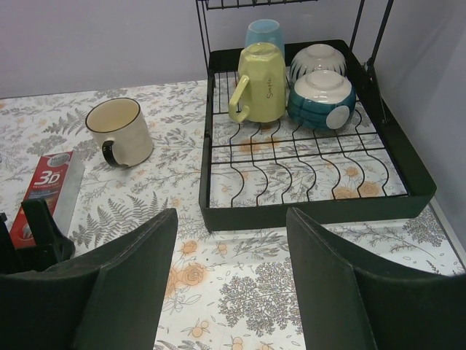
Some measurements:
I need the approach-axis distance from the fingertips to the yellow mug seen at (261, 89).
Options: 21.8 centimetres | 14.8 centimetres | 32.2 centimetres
32.2 centimetres
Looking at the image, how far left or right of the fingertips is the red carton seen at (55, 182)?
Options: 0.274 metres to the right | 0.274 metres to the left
0.274 metres to the left
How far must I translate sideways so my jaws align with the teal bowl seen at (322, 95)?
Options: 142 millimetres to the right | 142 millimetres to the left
142 millimetres to the right
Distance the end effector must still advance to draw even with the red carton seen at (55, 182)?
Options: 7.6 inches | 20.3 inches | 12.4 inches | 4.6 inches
7.6 inches
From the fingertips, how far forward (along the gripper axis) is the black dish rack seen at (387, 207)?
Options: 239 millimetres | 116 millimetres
116 millimetres
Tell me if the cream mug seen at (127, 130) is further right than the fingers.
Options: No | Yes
No
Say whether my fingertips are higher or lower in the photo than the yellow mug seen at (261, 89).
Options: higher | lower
lower
